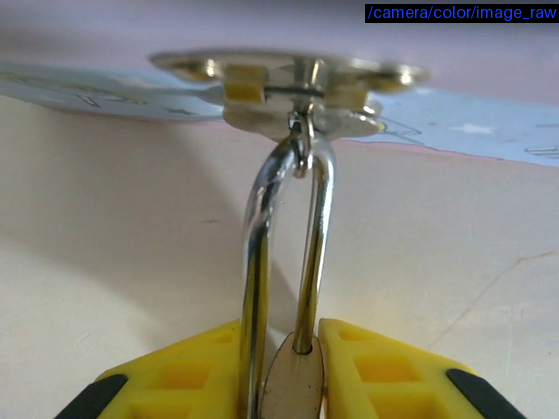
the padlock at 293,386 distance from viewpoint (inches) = 3.1
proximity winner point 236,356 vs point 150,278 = point 236,356
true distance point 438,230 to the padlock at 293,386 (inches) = 2.1
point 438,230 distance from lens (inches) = 3.6
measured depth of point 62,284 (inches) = 4.1
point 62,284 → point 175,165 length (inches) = 2.0
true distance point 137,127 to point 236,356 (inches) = 2.7
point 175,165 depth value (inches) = 3.8
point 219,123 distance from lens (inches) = 3.7
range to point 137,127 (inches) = 3.8
